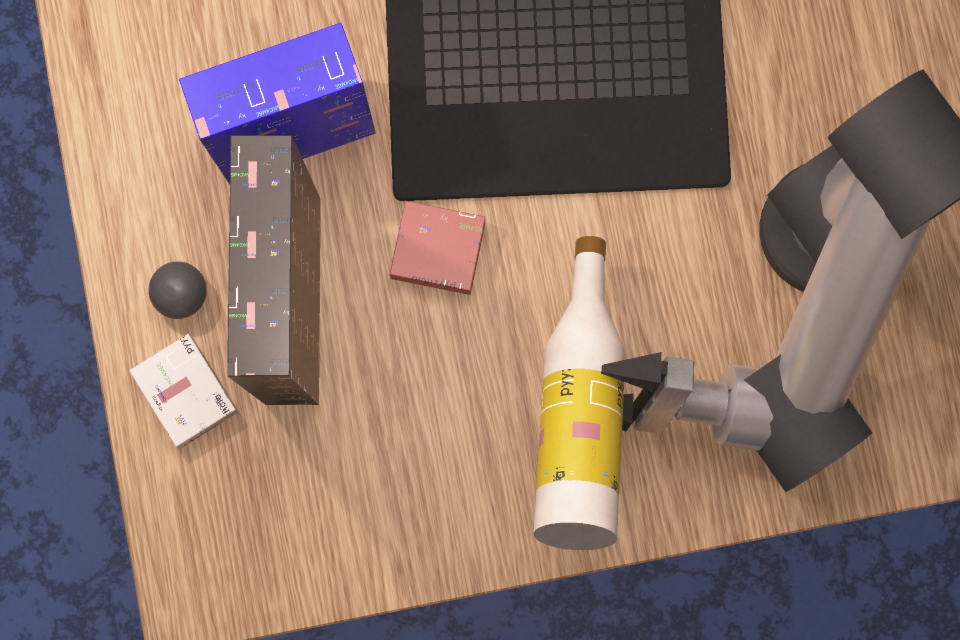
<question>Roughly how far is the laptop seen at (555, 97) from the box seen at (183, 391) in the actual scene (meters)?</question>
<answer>around 0.47 m</answer>
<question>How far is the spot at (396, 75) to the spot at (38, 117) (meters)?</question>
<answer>around 0.93 m</answer>
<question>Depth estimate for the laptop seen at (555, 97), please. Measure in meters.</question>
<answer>around 1.93 m</answer>
